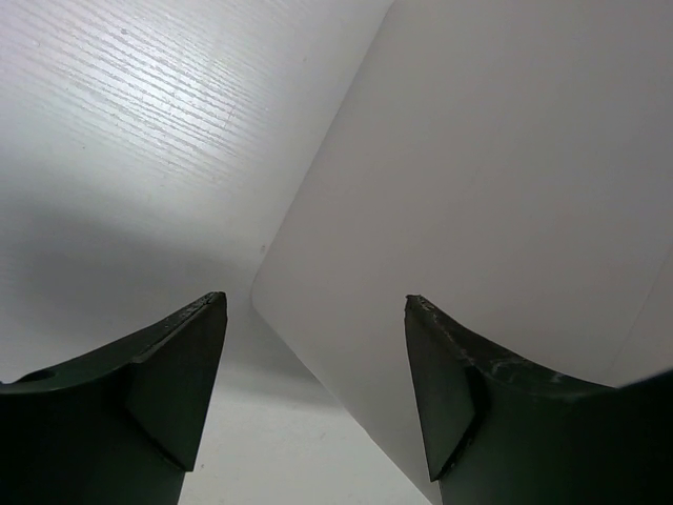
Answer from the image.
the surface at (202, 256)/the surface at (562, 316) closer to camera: surface at (562, 316)
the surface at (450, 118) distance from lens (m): 0.202
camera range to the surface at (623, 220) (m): 0.127
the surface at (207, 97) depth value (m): 0.260
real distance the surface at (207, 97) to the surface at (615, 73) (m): 0.215
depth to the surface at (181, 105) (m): 0.254
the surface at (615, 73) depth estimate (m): 0.145
